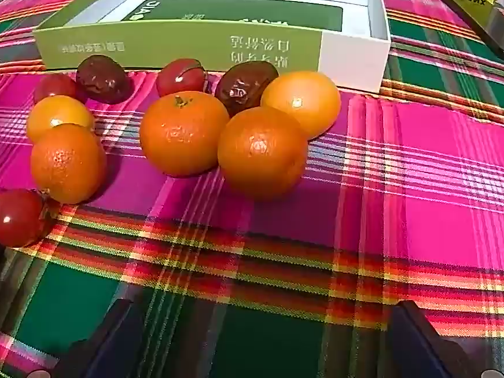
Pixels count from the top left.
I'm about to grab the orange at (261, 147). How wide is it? roughly 3.3cm
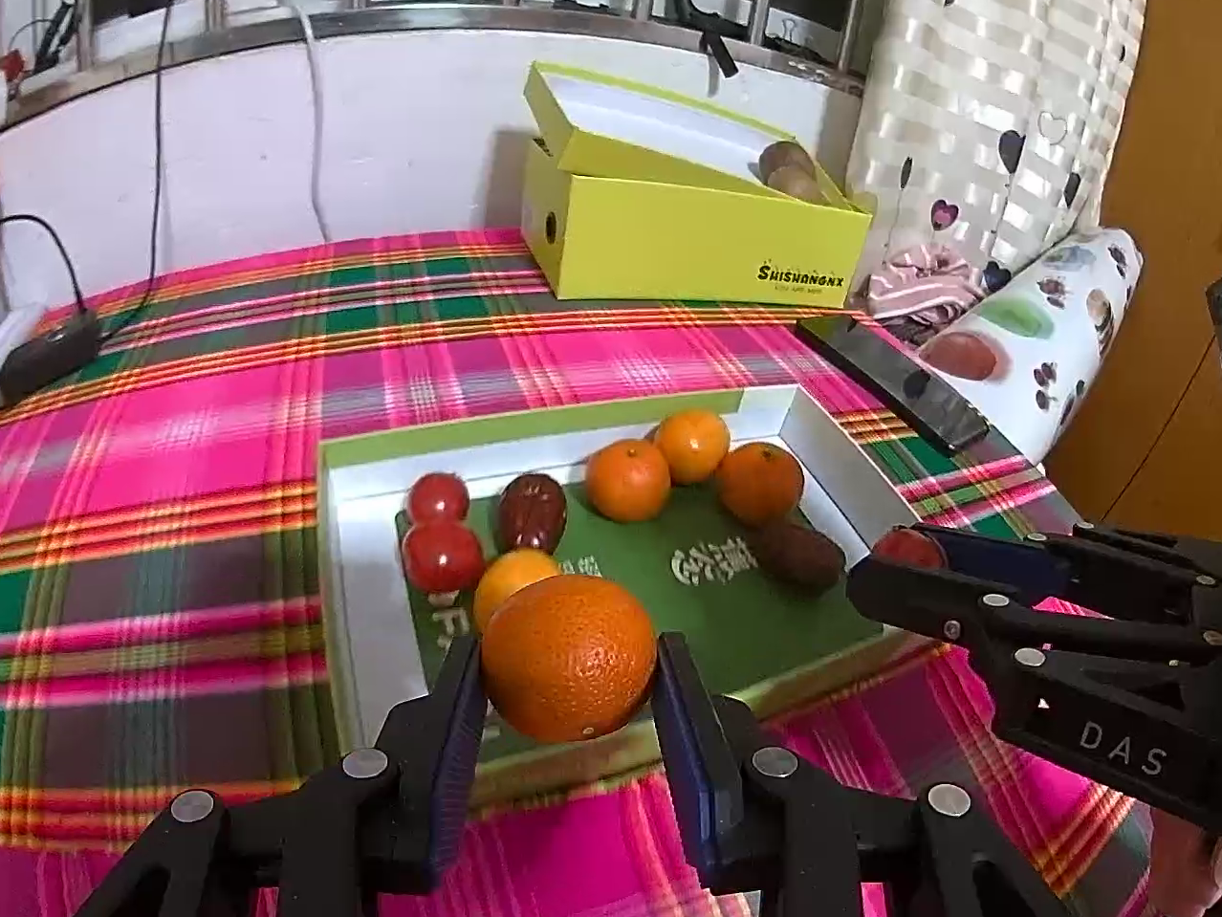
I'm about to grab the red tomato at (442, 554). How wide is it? roughly 3.0cm
